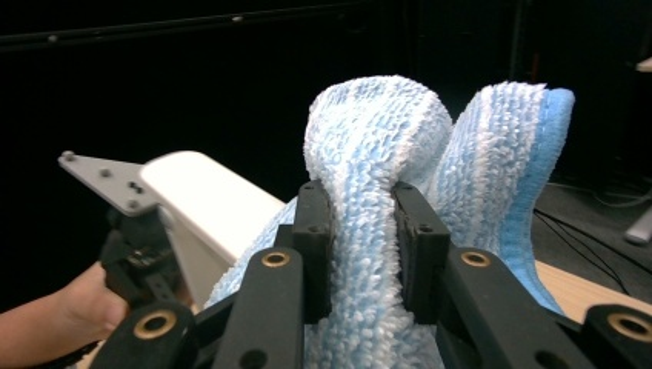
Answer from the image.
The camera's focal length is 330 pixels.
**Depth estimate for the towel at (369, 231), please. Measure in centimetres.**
It's 8.8 cm away.

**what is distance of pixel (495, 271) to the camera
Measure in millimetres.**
67 mm.

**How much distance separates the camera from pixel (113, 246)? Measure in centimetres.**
Pixel (113, 246) sits about 23.0 cm away.

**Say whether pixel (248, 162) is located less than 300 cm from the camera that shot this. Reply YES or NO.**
YES.

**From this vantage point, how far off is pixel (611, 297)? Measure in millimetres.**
It's roughly 441 mm from the lens.

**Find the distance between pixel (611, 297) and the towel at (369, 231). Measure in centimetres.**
Approximately 52.9 cm.

